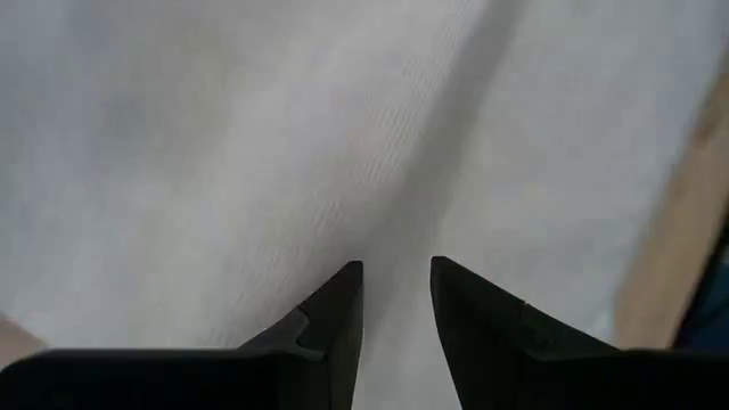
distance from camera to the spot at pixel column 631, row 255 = 8.2 inches.
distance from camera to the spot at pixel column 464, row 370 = 3.1 inches.
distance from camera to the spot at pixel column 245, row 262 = 5.0 inches.
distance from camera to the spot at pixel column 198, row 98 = 4.5 inches.
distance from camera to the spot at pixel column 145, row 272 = 4.5 inches.
